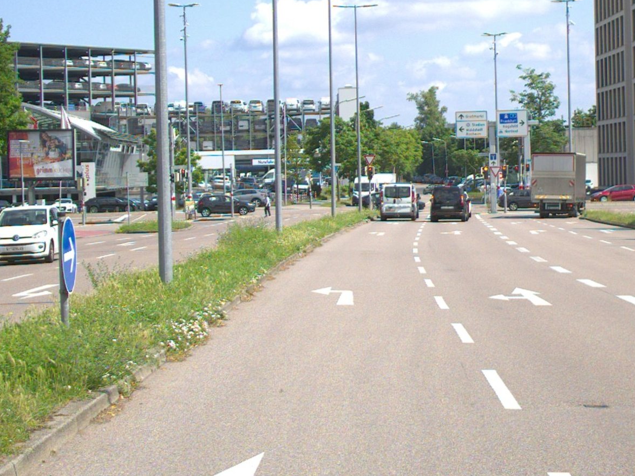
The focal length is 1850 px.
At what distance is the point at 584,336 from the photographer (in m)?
20.5

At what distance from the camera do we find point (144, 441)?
461 inches

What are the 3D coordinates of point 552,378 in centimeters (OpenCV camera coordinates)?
(202, 120, 1588)

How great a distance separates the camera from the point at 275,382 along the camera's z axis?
15421mm

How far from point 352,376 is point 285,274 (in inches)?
704

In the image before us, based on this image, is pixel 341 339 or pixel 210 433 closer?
pixel 210 433

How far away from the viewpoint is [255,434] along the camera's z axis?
12114 millimetres

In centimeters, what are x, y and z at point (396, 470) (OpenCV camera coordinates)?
(45, 131, 1050)

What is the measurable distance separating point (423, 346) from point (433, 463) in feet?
27.7

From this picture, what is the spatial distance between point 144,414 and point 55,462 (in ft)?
9.05

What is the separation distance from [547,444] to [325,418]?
6.14ft

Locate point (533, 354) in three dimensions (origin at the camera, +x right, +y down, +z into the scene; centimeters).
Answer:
(214, 115, 1833)

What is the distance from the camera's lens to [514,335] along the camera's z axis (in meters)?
20.7

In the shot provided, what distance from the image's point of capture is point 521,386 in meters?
15.3

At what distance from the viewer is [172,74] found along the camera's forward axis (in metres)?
26.1

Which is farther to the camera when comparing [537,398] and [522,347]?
[522,347]

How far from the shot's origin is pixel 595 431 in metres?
12.4

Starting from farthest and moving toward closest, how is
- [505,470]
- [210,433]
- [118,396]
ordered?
[118,396]
[210,433]
[505,470]

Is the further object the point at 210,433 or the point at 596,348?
the point at 596,348

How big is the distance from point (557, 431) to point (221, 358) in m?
5.76

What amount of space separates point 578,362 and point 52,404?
22.5 feet

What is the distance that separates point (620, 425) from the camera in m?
12.7

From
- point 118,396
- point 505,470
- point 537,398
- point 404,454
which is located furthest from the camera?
point 537,398
